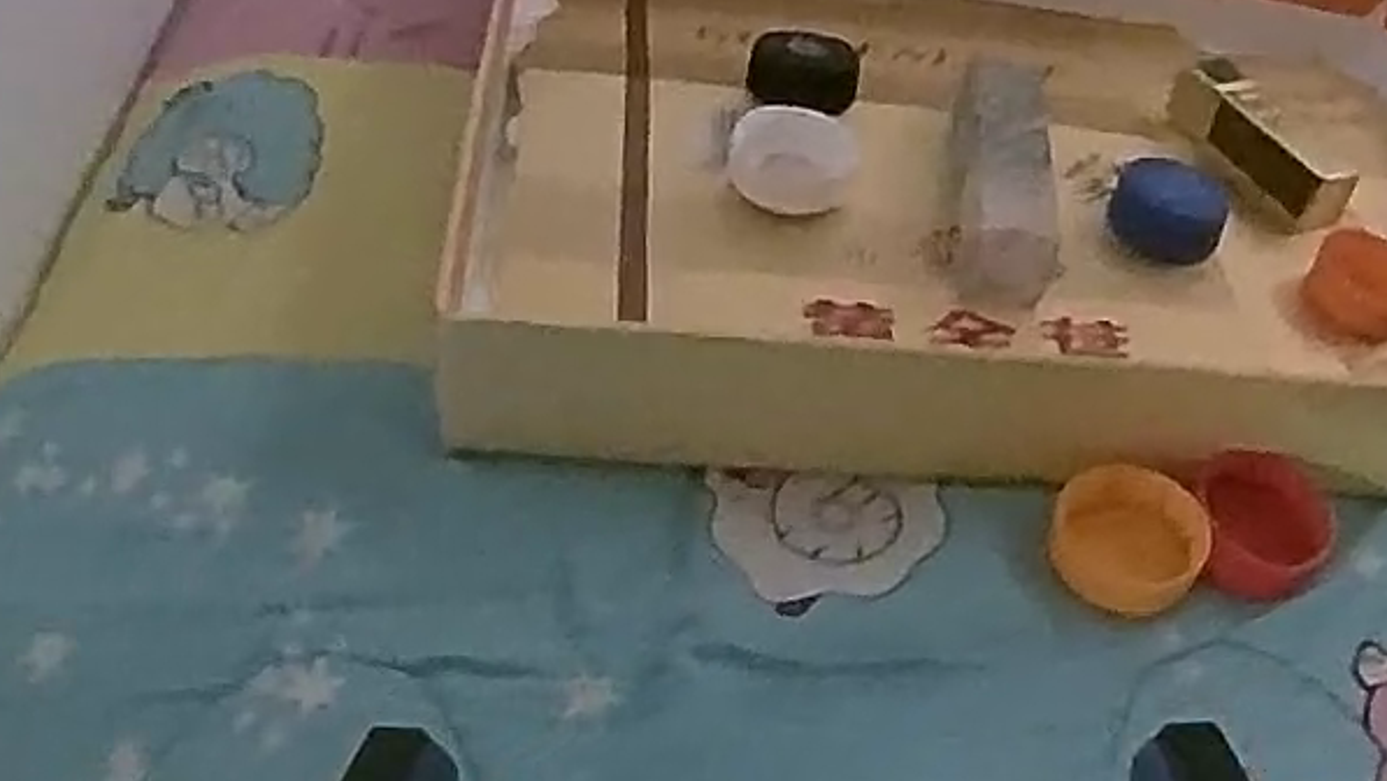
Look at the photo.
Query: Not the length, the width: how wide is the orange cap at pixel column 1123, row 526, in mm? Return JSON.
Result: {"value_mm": 32}
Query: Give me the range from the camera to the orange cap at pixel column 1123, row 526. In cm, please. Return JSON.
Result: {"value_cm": 27.2}
